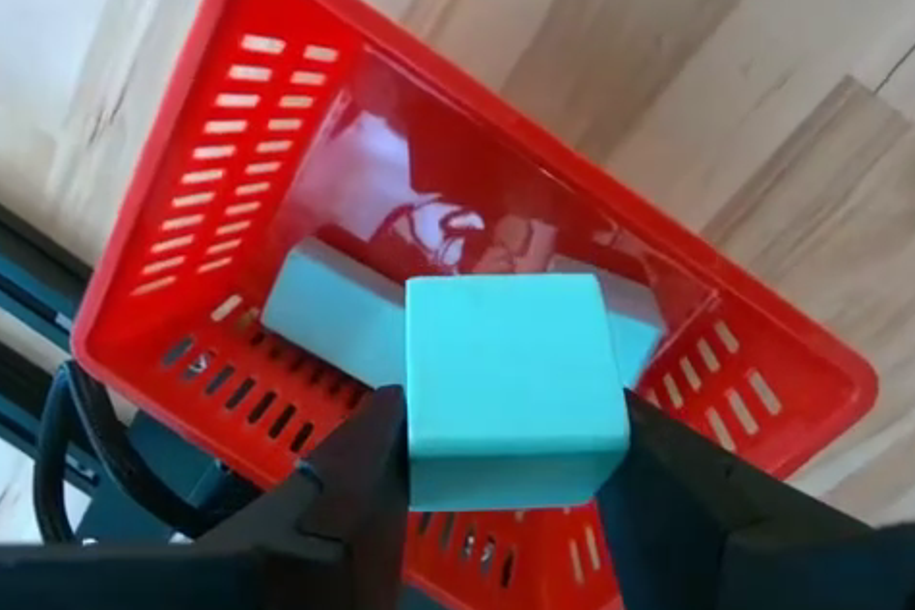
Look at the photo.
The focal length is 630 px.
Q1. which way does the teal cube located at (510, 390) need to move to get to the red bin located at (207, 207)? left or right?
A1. left

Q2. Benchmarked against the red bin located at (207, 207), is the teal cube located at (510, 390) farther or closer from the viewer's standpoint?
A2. closer

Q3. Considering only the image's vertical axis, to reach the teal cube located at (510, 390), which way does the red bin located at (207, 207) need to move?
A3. down

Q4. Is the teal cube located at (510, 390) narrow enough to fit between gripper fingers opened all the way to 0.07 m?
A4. yes

